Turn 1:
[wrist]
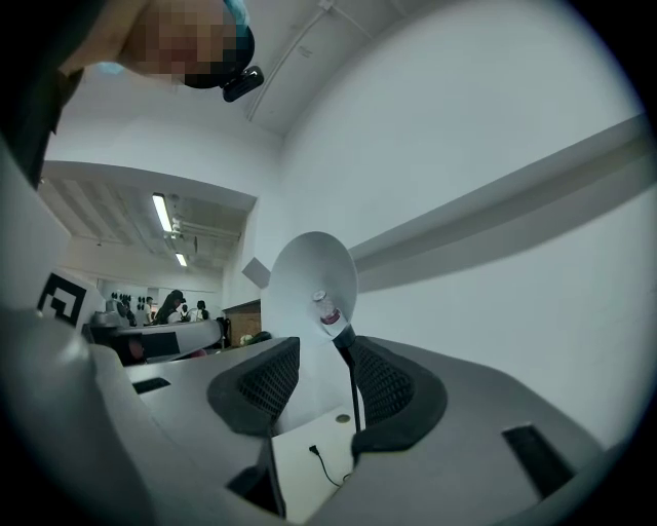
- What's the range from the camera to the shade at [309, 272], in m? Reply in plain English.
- Roughly 0.204 m.
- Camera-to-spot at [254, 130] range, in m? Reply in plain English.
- The spot at [254, 130] sits about 1.243 m away.
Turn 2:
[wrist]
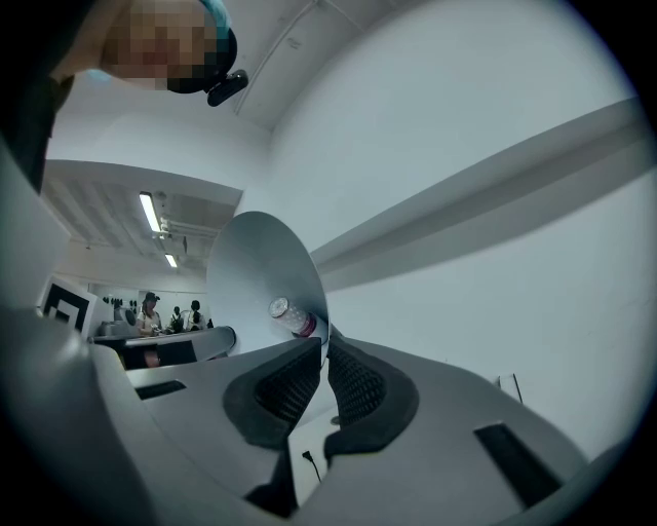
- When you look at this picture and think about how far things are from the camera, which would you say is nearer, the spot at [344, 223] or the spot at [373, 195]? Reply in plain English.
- Looks like the spot at [373, 195].
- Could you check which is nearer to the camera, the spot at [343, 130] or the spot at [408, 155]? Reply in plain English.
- It looks like the spot at [408, 155] is nearer.
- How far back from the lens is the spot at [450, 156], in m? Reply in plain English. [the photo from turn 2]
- That's 0.263 m.
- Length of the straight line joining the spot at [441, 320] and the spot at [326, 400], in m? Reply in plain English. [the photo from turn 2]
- I'd say 0.708 m.
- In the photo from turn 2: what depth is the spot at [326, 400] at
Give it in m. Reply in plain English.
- About 0.656 m.
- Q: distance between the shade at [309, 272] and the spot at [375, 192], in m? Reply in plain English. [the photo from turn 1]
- Around 0.426 m, point to point.
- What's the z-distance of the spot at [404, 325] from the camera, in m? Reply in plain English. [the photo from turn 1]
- The depth is 0.514 m.
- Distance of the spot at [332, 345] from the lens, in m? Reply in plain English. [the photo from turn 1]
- It's roughly 0.773 m from the lens.
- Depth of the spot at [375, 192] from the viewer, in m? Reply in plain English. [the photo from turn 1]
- About 0.495 m from the camera.
